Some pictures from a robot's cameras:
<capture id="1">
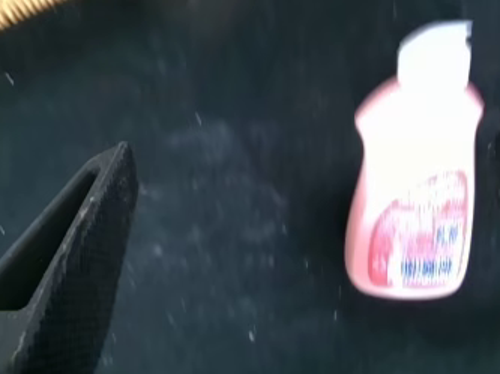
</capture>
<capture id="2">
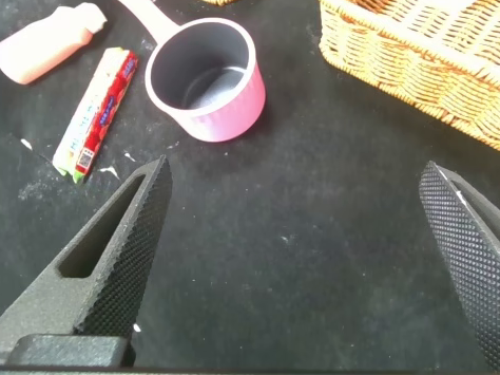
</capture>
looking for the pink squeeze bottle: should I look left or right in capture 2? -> left
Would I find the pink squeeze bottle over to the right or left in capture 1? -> right
